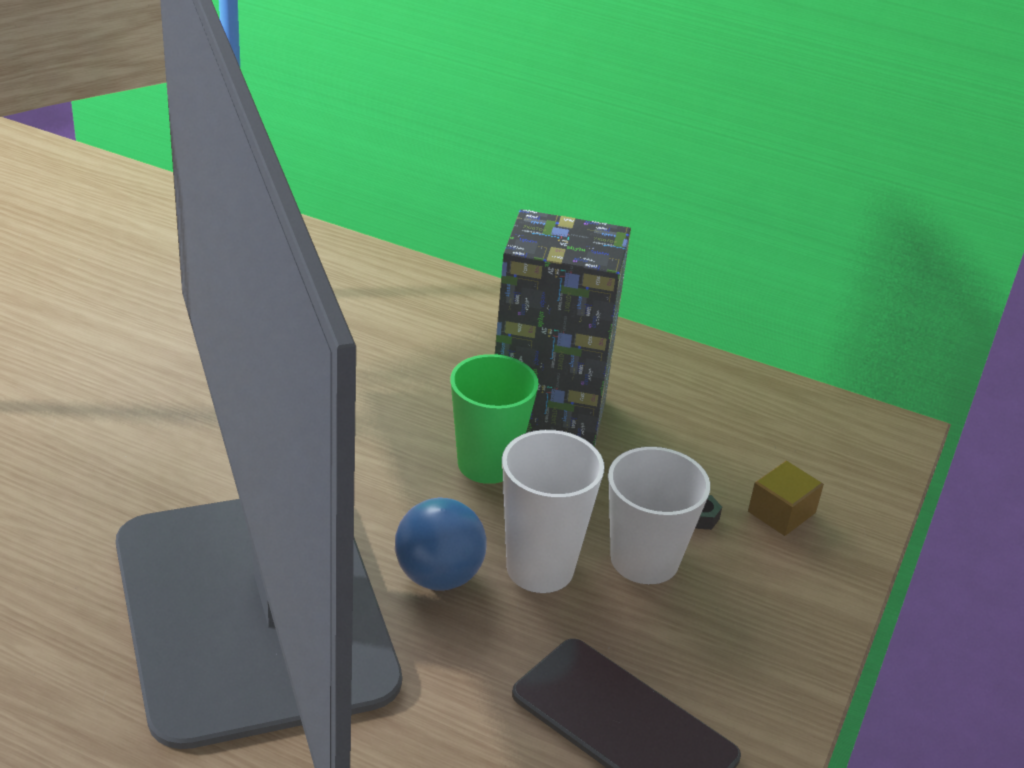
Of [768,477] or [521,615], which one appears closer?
[521,615]

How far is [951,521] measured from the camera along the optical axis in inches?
92.29

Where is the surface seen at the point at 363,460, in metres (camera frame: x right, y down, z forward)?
(-0.119, 0.062, 1.173)

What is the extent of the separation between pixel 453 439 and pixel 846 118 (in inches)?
19.76

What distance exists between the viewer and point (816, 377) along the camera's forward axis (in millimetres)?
1550

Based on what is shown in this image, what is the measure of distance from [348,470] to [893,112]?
896 millimetres

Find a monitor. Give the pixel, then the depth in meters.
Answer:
(273, 447), 0.790 meters

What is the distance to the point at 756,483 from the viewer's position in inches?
44.81

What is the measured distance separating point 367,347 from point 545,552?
33.3cm

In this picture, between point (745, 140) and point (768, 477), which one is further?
point (745, 140)

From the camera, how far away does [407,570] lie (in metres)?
1.039

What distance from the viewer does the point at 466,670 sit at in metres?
1.008

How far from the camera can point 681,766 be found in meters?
0.947

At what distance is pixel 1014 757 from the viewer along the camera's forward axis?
6.472 ft

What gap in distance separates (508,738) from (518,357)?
32.5 cm

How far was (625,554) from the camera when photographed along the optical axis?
1074 millimetres

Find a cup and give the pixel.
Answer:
(488, 422)

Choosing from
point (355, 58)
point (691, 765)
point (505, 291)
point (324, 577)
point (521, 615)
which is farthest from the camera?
point (355, 58)

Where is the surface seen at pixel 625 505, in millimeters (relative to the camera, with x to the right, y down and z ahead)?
(81, 87, 1039)
